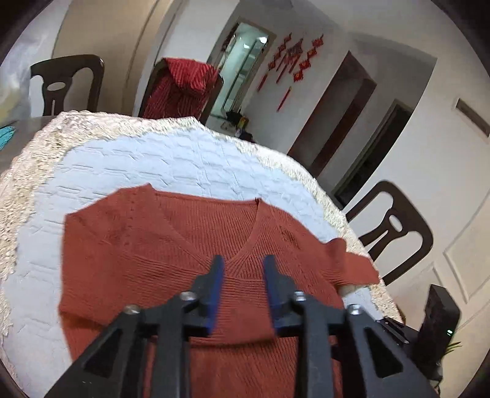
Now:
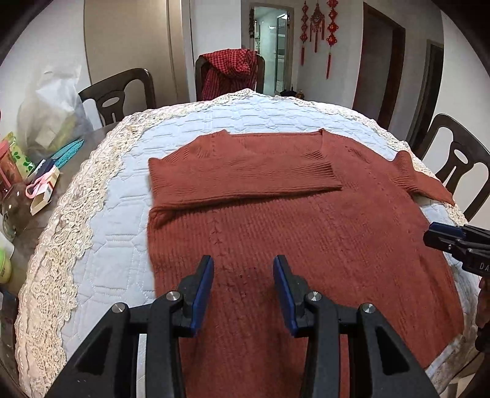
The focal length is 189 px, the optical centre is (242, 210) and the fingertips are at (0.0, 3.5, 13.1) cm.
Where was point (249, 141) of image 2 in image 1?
[174, 207]
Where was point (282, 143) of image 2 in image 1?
[211, 217]
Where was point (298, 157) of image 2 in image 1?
[224, 250]
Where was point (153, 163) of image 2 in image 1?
[66, 223]
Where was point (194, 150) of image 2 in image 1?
[109, 213]
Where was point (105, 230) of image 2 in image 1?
[19, 307]
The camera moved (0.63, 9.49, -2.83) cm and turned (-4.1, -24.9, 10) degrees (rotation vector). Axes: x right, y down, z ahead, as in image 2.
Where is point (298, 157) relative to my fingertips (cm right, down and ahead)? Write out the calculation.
In image 1: (224, 250)
Lens distortion: small
Without the rotation = (224, 250) rotated by (4.1, 24.9, -10) degrees = (315, 233)
Disparity in y = 233 - 157 = 76 px
Pixels from centre = 233 - 210 = 23 px
Depth = (focal length * move down - pixels from centre * move ahead) / disparity = (189 * 9.49 - 23 * (-2.83)) / 76 = (1793.61 - (-65.09)) / 76 = 1858.7 / 76 = 24.5 cm
Right of the camera ~ 7.8 cm
Down from the camera ~ -7.3 cm
Offset = (right, down, depth) - fingertips = (7.8, -7.3, 24.5) - (0.0, 3.5, 13.1) = (7.8, -10.8, 11.4) cm
Between the fingers? no
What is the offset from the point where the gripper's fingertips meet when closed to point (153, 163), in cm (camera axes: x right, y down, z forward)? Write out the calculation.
In image 1: (66, 223)
Lens distortion: too large to triangulate
Estimated depth ~ 22.1 cm
Right of the camera ~ -11.4 cm
Down from the camera ~ -6.2 cm
Offset = (right, down, depth) - fingertips = (-11.4, -6.2, 22.1) - (0.0, 3.5, 13.1) = (-11.4, -9.7, 9.0) cm
Between the fingers? no
